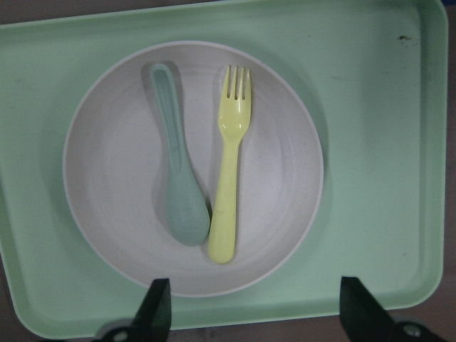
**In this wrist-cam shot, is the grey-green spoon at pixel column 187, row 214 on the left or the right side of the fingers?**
Looks like left.

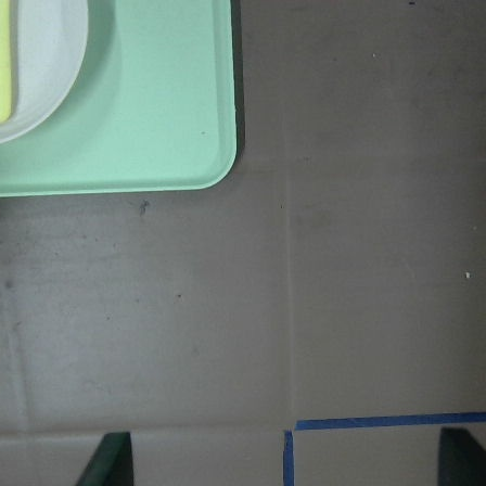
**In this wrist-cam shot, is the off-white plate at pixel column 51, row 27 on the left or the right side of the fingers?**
Looks like left.

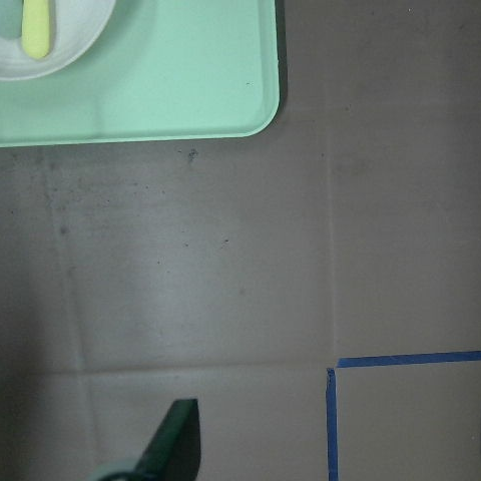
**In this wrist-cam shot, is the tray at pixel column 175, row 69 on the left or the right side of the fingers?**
Looks like left.

